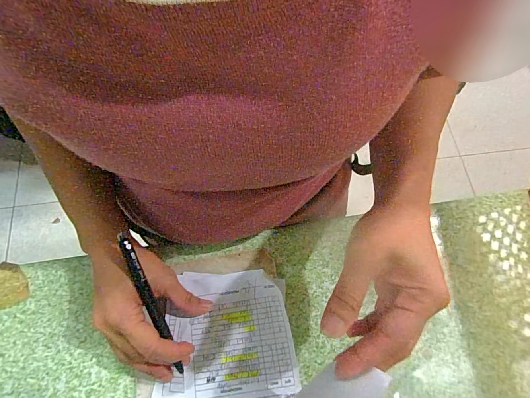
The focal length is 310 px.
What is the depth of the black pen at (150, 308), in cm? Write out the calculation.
Opposite edges: (121, 232), (180, 373)
True size parallel to the image plane: about 13.2 cm
Size in the image = sqrt((180 - 121)^2 + (373 - 232)^2) = 153 px
Distance = focal length * true size / size in the image = 310 * 13.2 / 153 = 26.7 cm
